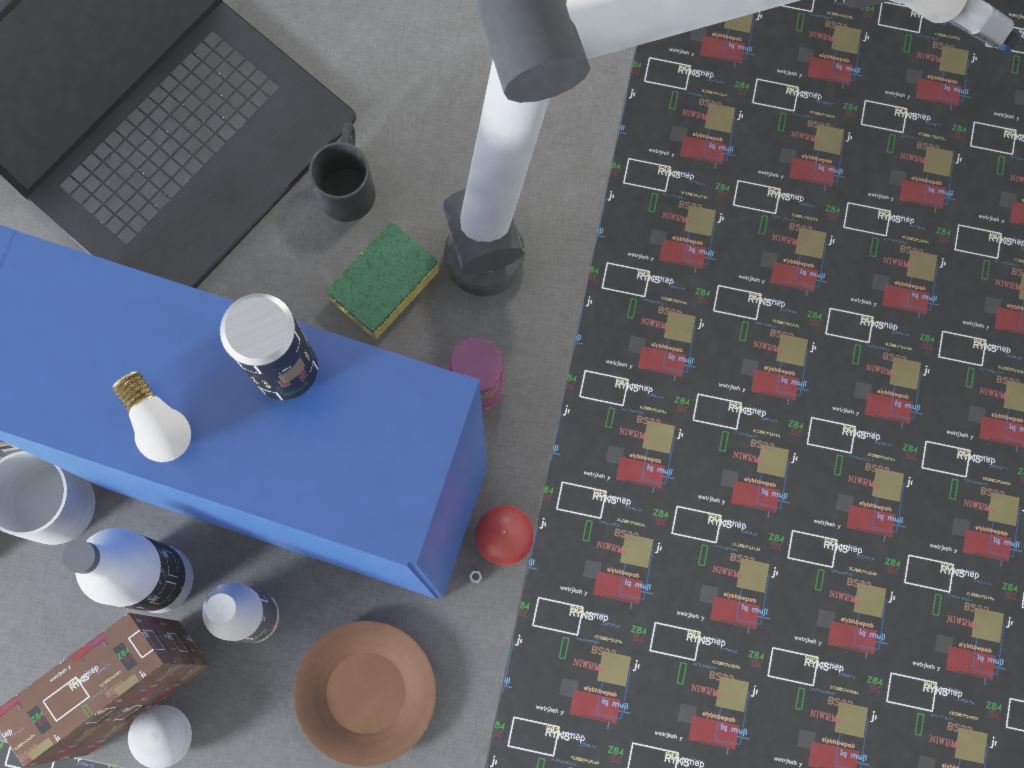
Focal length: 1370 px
Give the 3D distance separating the box at (99, 689) and the plate at (364, 693). Answer in m.
0.31 m.

the can at (269, 346) vs the spot at pixel (284, 541), which is further away
The spot at pixel (284, 541).

Which of the box at (99, 689) and the plate at (364, 693) is the camera farther from?
The plate.

Let me check the distance from the spot at pixel (132, 318) to the can at (269, 346). Answer in m.
0.20 m.

What's the depth to the bulb at (152, 420) (m)?
1.06 m.

How far away from the viewer does the spot at pixel (231, 228) sit (m)?
1.62 m.

From this vantage point, how far off is the spot at pixel (458, 253) (m)?
1.50 m.

